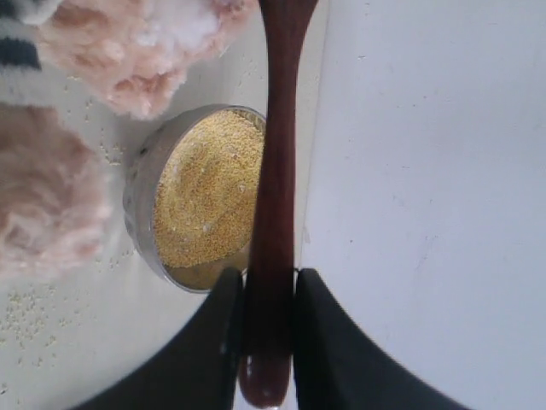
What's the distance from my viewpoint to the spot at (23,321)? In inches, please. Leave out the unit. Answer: 10.7
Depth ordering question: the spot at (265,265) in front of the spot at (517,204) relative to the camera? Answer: yes
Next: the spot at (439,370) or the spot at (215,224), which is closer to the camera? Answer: spot at (215,224)
